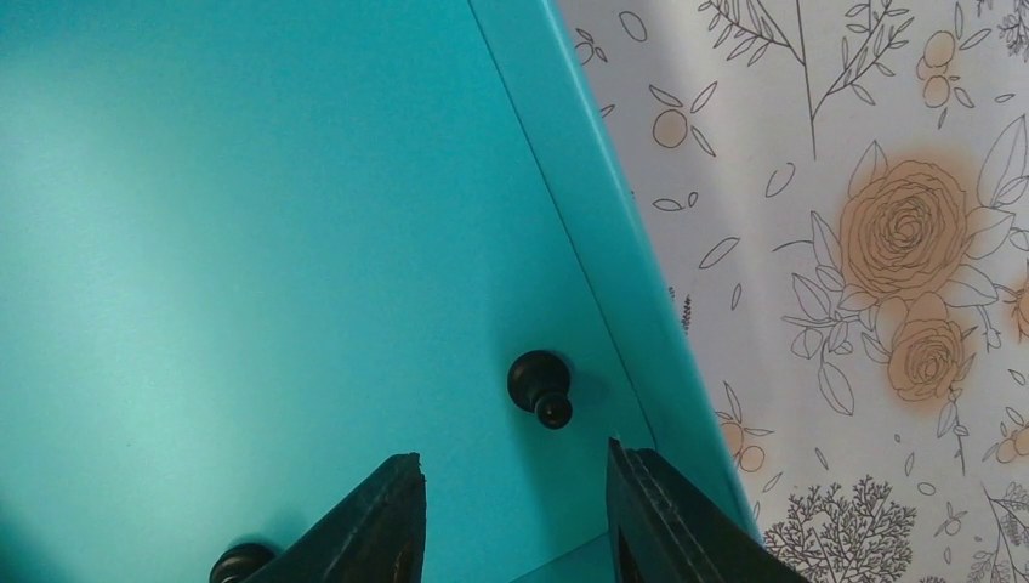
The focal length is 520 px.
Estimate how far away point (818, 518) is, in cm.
16.1
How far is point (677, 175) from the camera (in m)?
0.131
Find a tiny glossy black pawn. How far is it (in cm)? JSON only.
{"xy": [538, 375], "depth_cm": 12.8}
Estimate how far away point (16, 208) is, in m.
0.107
